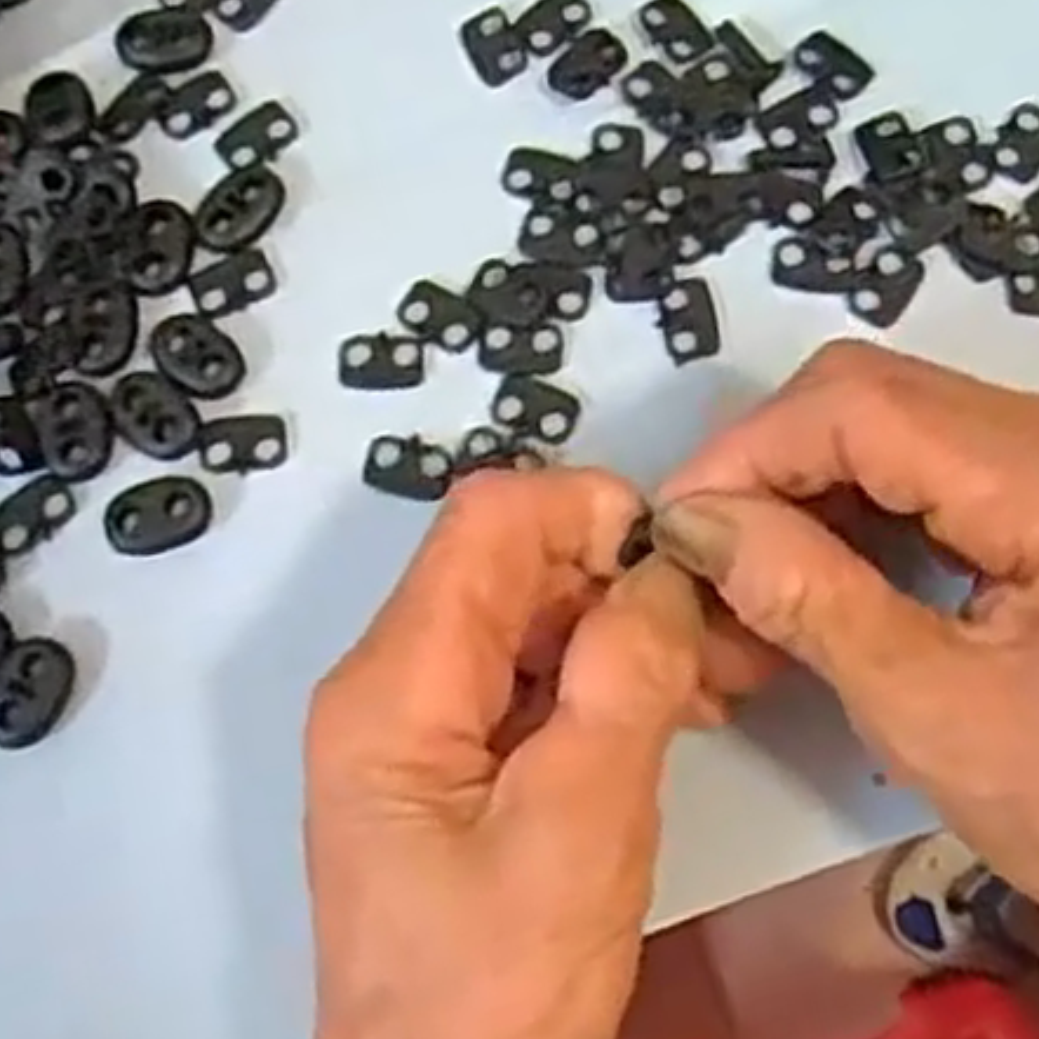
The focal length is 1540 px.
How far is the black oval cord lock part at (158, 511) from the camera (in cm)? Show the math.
Edges: (104, 515), (213, 515)
True size ≈ 2.3 cm
Size in the image = 213 - 104 = 109 px
Depth = focal length × true size / size in the image = 1540 × 2.3 / 109 = 32.5 cm
